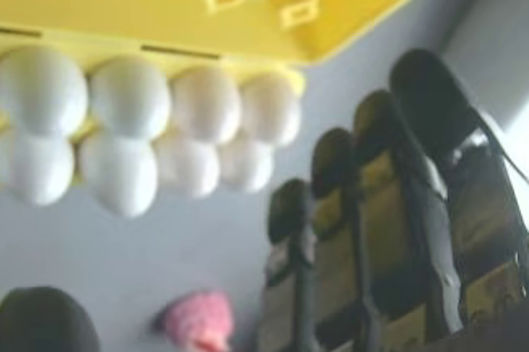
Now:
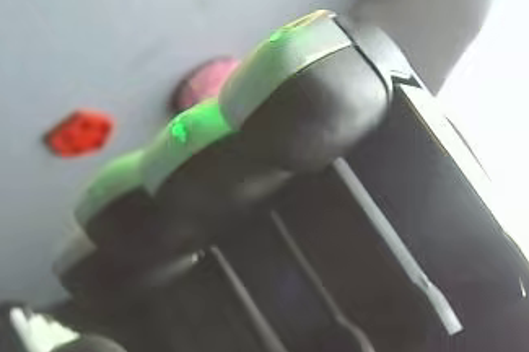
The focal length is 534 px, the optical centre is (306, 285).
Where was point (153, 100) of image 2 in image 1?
[138, 323]
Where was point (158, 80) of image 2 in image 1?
[144, 309]
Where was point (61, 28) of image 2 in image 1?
[65, 277]
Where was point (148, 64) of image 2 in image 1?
[138, 297]
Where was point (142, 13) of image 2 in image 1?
[135, 265]
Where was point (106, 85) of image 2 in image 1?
[99, 313]
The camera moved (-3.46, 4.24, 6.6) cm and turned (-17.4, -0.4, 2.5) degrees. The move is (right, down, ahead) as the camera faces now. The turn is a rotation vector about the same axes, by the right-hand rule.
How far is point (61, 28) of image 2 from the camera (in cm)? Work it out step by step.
Same point in image 1: (65, 277)
Lens distortion: small
With the camera's turn undone = (65, 277) rotated by (17.4, 0.4, -2.5) degrees = (54, 120)
Parallax in y = 120 − 28 = 92 px
Pixels from centre = 120 − 285 = -165 px
Depth = (focal length × move down − pixels from centre × move ahead) ÷ parallax = (534 × 4.24 − (-165) × 6.6) ÷ 92 = (2264.16 − (-1089)) ÷ 92 = 3353.16 ÷ 92 = 36.4 cm
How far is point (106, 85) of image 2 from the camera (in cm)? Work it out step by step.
Same point in image 1: (99, 313)
Lens distortion: small
With the camera's turn undone = (99, 313) rotated by (17.4, 0.4, -2.5) degrees = (95, 157)
Parallax in y = 157 − 85 = 72 px
Pixels from centre = 157 − 285 = -128 px
Depth = (focal length × move down − pixels from centre × move ahead) ÷ parallax = (534 × 4.24 − (-128) × 6.6) ÷ 72 = (2264.16 − (-844.8)) ÷ 72 = 3108.96 ÷ 72 = 43.2 cm
